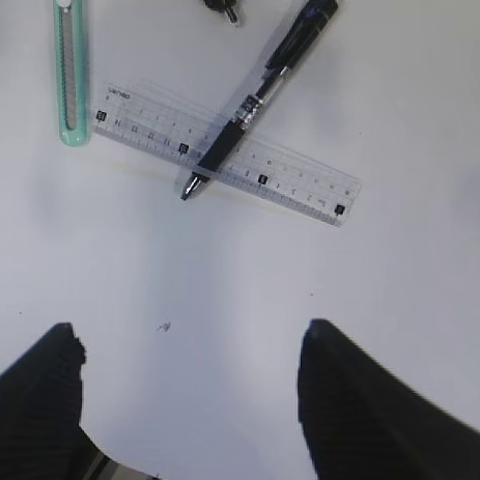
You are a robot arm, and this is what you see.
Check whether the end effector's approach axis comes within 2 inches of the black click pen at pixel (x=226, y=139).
yes
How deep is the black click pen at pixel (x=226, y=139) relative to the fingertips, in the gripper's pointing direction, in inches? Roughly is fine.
7 inches
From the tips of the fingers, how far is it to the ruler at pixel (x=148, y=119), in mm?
192 millimetres
